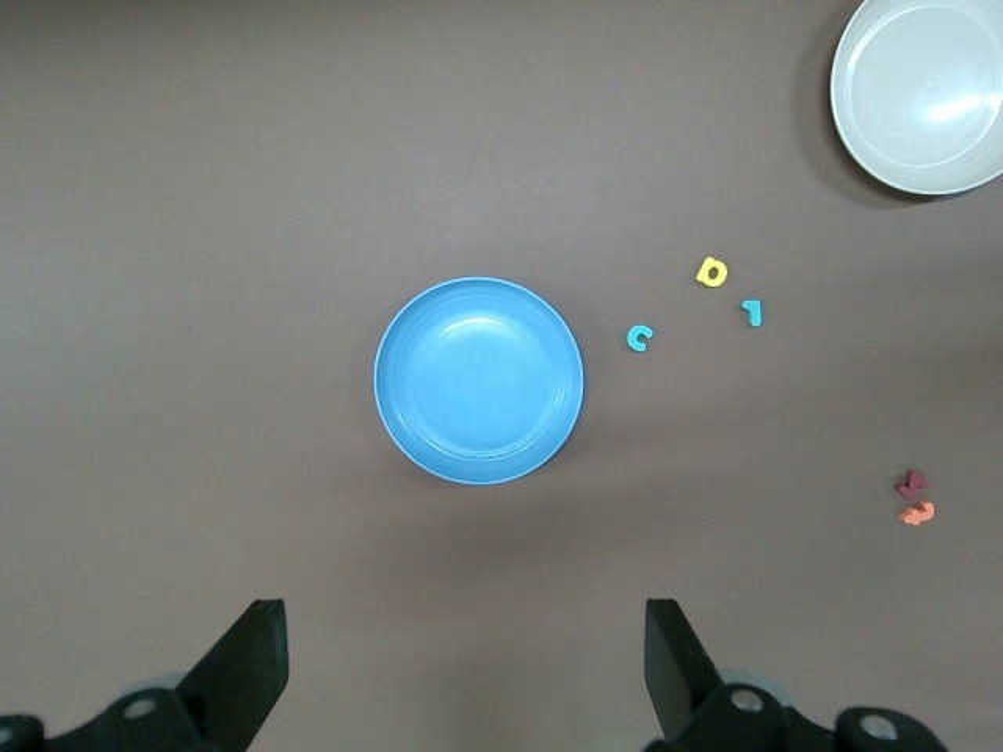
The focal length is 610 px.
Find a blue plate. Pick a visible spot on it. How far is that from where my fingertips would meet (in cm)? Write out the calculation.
Where the fingertips would meet: pixel (468, 612), depth ≈ 16.4 cm
Blue plate: pixel (478, 376), depth ≈ 59.0 cm
Forward = object depth − fingertip depth = 59.0 − 16.4 = 42.6 cm
Right of the fingertips ≈ -1.6 cm
Down from the fingertips ≈ -6.8 cm
Total distance = √(forward² + right² + down²) = √(42.6² + (-1.6)² + (-6.8)²) = 43.2 cm
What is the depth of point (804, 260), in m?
0.58
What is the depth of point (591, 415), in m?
0.60
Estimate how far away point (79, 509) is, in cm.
62.2
